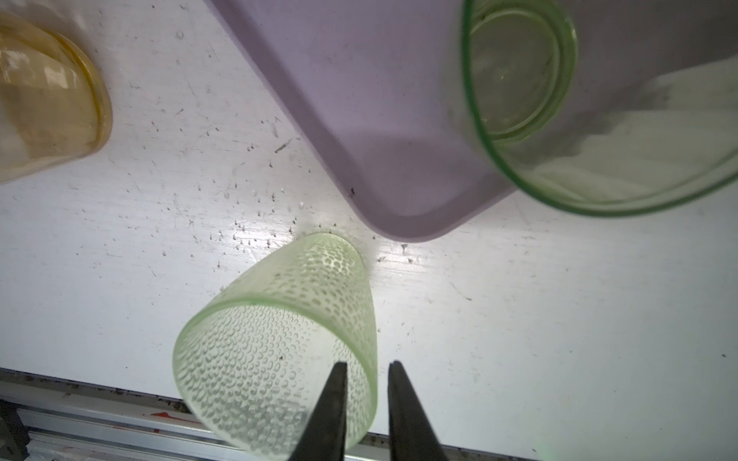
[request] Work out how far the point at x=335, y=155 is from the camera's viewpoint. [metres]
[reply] 0.133
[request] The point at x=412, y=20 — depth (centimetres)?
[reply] 11.1
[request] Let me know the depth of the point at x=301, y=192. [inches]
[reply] 5.8
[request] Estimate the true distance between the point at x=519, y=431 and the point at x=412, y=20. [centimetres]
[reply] 26.9
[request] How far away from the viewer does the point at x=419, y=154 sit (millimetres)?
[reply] 131
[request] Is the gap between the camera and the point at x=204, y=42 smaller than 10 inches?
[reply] yes
